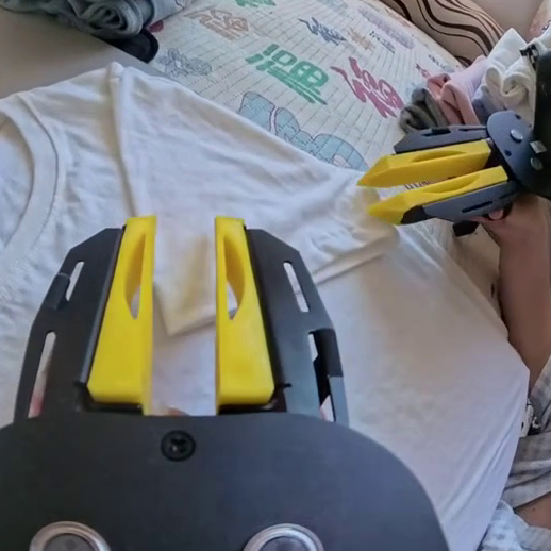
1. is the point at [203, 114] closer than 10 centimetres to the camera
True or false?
False.
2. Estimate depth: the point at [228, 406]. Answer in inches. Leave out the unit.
2.7
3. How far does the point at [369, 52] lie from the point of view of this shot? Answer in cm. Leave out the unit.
46.1
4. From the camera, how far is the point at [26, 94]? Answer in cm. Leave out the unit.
14.4
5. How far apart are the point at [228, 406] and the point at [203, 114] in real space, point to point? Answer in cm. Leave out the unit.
23.8
